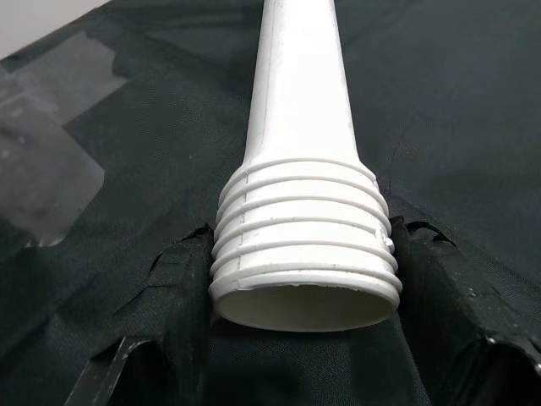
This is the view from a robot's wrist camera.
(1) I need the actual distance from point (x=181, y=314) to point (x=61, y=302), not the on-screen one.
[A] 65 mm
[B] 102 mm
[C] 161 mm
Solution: B
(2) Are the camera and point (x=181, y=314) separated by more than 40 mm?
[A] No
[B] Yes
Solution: B
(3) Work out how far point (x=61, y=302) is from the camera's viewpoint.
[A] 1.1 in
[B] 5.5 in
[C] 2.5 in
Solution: B
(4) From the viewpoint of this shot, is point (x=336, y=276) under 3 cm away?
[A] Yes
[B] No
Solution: B
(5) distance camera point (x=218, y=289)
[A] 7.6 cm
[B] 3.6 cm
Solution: A
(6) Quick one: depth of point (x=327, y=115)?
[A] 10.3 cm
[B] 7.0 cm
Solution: A
